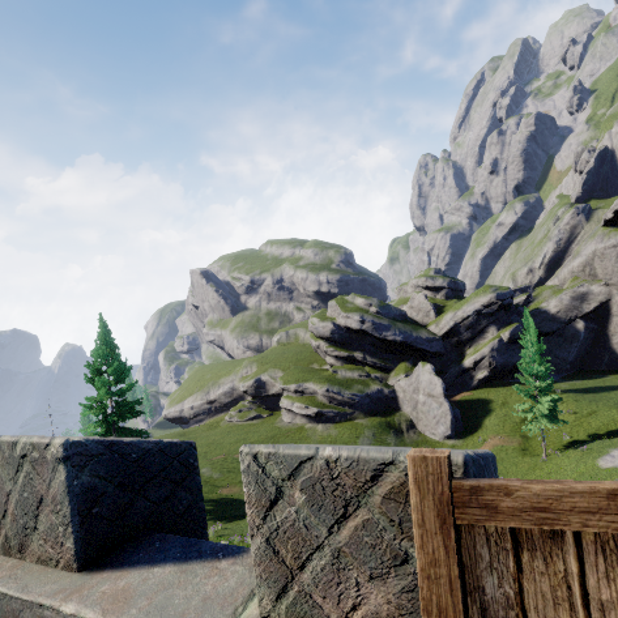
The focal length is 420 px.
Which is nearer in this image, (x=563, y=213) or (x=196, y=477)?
(x=196, y=477)

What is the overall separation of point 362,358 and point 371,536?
56015 millimetres

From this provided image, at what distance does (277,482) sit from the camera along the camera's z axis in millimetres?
2446

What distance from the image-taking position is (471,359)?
54.9 metres

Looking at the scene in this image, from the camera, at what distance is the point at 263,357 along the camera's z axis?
6688cm

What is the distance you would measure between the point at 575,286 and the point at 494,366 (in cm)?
1657

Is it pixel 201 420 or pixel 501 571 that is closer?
pixel 501 571

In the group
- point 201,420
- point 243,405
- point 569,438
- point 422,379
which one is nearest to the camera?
point 569,438

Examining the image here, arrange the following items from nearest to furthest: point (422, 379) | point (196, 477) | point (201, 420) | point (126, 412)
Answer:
point (196, 477) → point (126, 412) → point (422, 379) → point (201, 420)

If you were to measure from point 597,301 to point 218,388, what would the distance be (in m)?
55.9

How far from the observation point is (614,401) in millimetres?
42673

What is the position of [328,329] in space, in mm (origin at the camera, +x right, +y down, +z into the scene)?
(2841, 2911, 58115)

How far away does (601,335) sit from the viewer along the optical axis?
57107 millimetres

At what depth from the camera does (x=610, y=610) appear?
1.42 metres

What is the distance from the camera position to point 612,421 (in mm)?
39468

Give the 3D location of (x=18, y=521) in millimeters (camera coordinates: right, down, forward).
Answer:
(-2443, 1800, 3644)

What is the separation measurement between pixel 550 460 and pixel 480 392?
17624 millimetres

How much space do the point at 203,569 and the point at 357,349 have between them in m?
55.9

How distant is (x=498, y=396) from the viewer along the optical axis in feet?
168

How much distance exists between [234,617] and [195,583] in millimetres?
518

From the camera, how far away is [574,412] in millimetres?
42689

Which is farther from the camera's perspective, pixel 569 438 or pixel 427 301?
pixel 427 301

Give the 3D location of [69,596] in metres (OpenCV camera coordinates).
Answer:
(-1.70, 2.05, 3.07)
